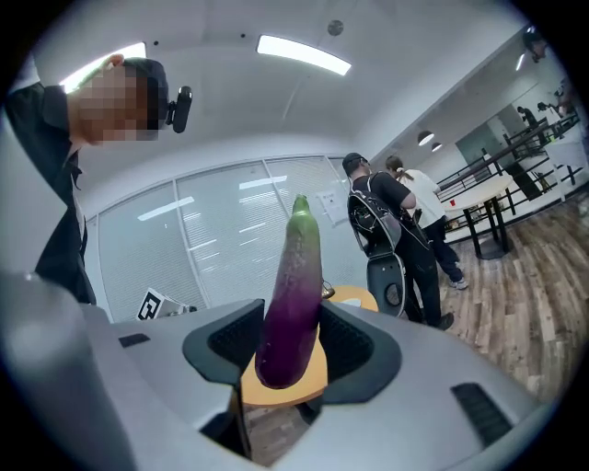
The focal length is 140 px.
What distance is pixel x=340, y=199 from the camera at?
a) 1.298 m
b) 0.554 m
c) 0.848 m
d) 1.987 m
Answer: d) 1.987 m
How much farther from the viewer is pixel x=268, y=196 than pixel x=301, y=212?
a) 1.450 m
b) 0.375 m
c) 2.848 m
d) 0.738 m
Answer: a) 1.450 m
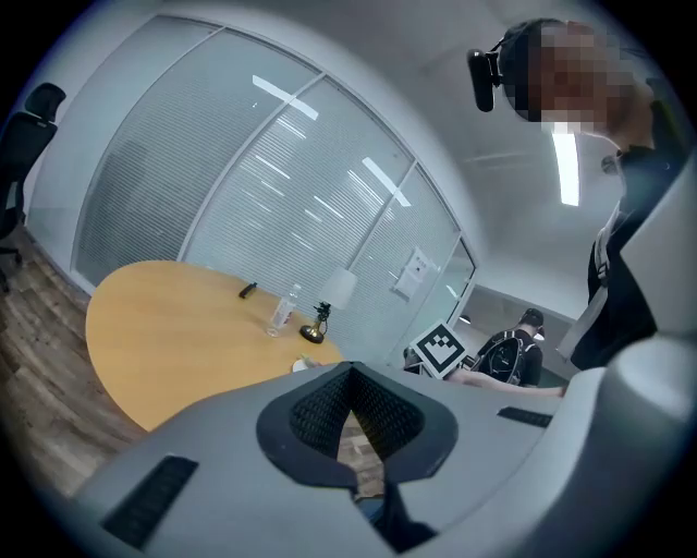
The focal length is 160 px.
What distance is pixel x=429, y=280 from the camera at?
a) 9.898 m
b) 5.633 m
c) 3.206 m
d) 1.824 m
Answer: d) 1.824 m
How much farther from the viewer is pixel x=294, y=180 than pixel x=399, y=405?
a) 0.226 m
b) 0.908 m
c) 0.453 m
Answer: b) 0.908 m
